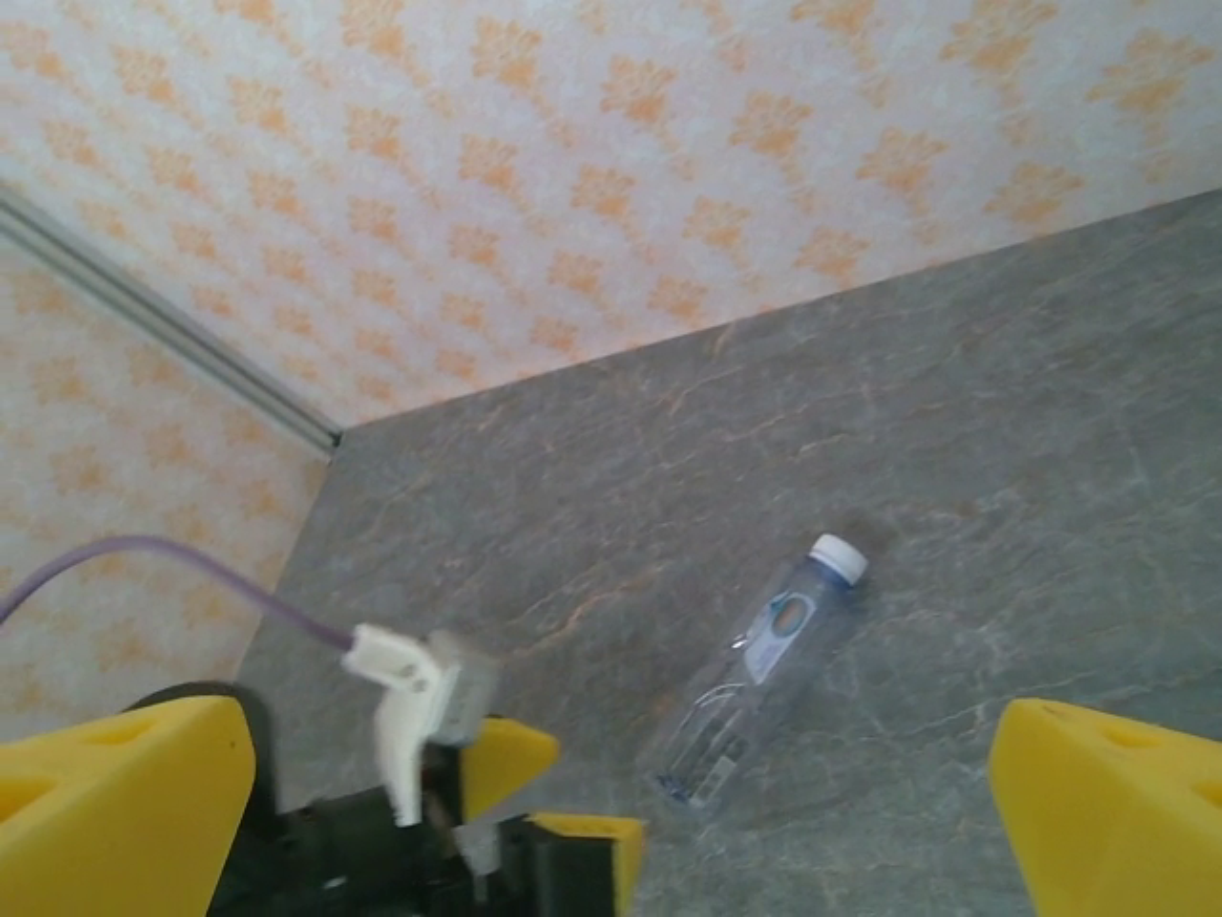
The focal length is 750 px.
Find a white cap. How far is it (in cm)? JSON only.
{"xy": [833, 553], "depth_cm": 44.1}
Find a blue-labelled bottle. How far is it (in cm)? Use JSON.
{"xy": [732, 707], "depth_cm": 42.0}
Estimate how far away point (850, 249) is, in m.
0.585
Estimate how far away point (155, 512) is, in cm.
83.2
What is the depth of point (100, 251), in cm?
79.2
